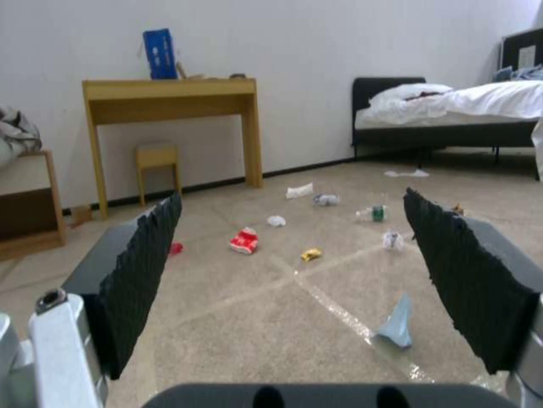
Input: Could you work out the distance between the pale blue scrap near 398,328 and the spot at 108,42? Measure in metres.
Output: Approximately 2.76 m.
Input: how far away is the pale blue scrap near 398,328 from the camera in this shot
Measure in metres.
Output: Approximately 0.70 m.
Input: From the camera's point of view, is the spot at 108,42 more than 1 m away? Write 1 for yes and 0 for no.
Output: 1
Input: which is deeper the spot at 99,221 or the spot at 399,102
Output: The spot at 399,102.
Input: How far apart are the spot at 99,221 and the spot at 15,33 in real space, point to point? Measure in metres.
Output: Approximately 1.26 m.
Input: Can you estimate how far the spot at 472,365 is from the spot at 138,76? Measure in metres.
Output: Approximately 2.80 m.
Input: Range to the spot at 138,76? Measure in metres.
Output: Approximately 2.53 m.
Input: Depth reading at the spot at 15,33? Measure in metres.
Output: Approximately 2.12 m.
